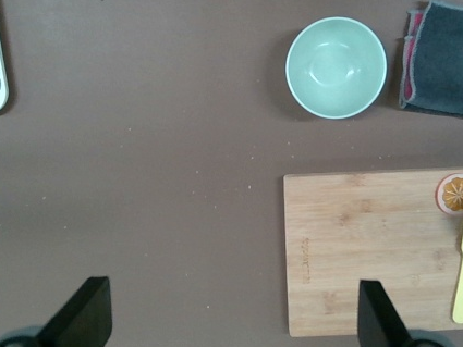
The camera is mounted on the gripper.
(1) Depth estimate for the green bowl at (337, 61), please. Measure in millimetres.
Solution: ~537 mm
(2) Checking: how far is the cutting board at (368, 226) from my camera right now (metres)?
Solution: ~0.574 m
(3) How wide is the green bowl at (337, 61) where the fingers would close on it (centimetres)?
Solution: ~11.9 cm
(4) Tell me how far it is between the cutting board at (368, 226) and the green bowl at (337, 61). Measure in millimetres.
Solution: ~227 mm
